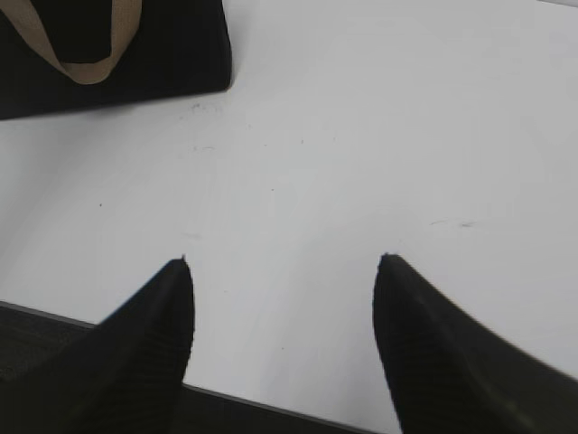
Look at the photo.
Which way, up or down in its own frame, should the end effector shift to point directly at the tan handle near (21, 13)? Up.
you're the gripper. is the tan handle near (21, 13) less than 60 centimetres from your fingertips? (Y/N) Y.
